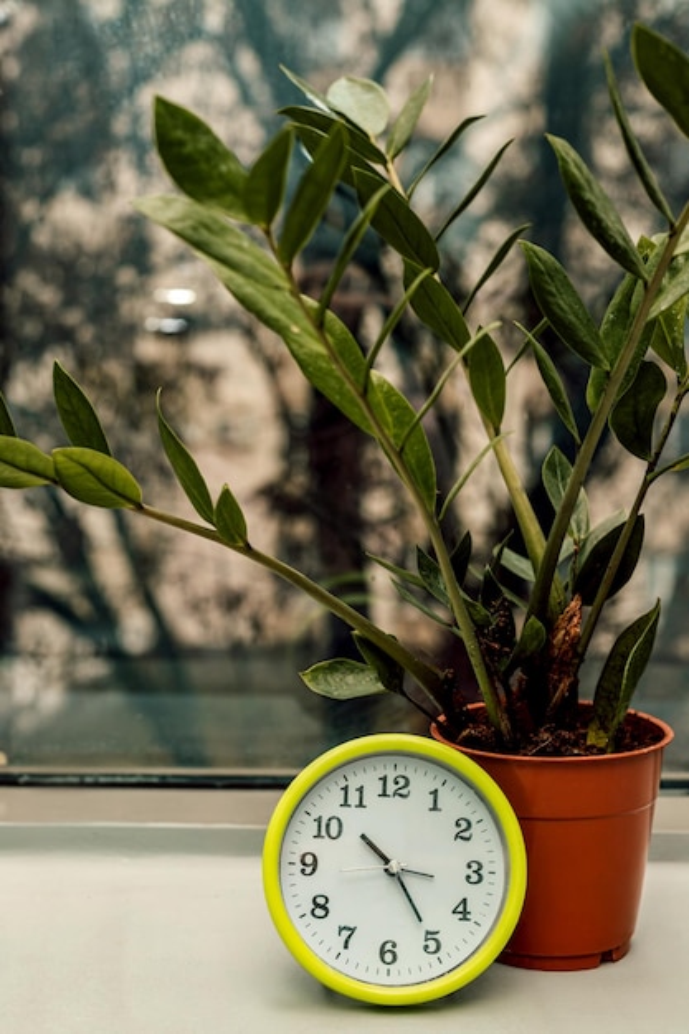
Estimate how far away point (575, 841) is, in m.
0.67
